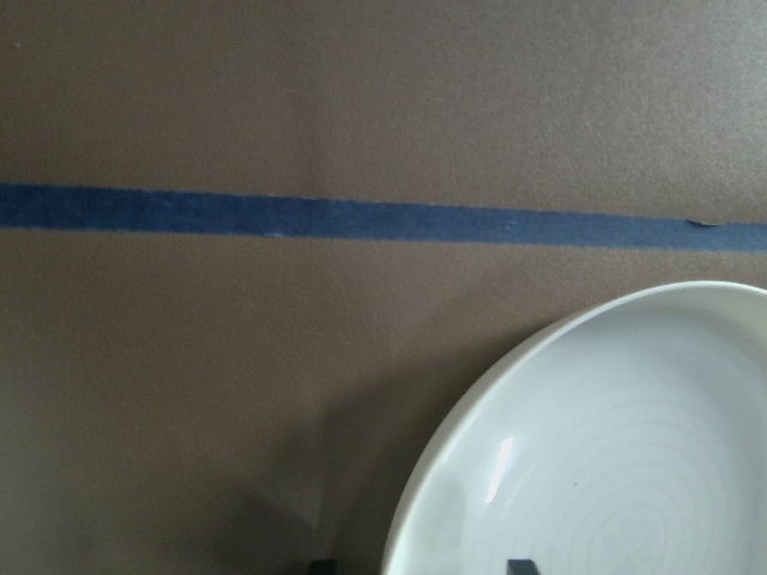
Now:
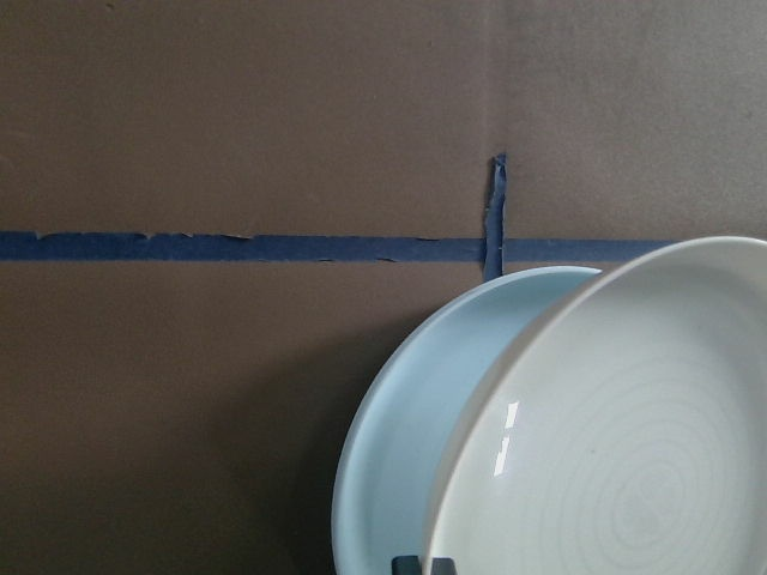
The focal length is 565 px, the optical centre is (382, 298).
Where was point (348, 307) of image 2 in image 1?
out of view
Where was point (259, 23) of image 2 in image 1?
out of view
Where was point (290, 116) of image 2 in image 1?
out of view
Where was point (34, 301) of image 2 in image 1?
out of view
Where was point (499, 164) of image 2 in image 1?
out of view
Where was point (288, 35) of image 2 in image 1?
out of view
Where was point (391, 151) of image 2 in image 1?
out of view
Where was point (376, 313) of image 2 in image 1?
out of view
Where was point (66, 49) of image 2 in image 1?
out of view
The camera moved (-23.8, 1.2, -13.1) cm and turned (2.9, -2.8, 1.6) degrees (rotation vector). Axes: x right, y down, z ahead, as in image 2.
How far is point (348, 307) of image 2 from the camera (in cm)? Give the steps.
In image 1: out of view, so can't triangulate
Depth ≈ 21.2 cm
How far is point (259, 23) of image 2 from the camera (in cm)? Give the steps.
In image 1: out of view, so can't triangulate
Depth ≈ 19.5 cm
